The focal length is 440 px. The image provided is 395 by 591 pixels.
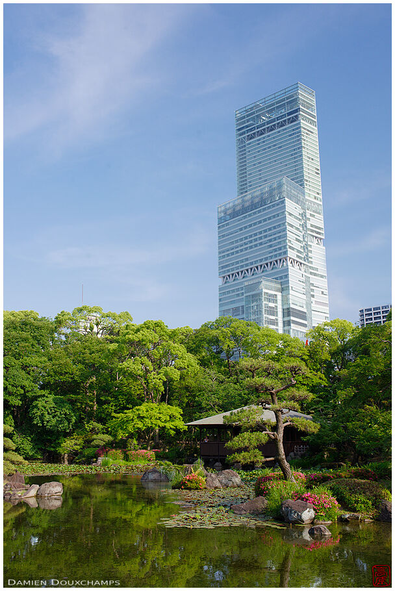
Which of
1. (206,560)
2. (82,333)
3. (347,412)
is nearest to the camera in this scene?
(206,560)

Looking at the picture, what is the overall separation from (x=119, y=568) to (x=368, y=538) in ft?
15.8

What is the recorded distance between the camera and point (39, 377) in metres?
27.3

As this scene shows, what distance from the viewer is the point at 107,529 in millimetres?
9430

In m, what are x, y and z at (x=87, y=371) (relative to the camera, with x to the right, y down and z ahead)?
(-6.99, 4.80, 27.97)

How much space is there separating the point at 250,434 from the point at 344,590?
22.9 feet

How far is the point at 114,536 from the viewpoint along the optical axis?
8750mm

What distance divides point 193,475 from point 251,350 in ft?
52.9

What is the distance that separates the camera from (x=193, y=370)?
28.4 meters

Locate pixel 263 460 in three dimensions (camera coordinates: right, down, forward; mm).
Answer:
(1850, 4621, 12367)

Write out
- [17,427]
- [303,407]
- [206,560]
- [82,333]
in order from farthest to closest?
[82,333] > [17,427] > [303,407] > [206,560]

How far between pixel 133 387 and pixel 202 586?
2194cm

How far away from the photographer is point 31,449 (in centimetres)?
2622

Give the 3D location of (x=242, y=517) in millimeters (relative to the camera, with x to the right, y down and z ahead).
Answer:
(1061, 5304, 10508)

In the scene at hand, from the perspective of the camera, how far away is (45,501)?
13688mm

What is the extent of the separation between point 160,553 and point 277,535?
103 inches

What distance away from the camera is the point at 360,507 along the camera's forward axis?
34.9 feet

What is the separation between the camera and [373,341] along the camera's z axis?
12273 mm

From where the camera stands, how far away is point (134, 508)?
39.9ft

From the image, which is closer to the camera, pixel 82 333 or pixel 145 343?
pixel 145 343

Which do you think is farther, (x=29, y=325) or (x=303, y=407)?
(x=29, y=325)

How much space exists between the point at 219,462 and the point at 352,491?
12946 millimetres

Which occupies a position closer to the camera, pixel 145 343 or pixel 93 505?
pixel 93 505
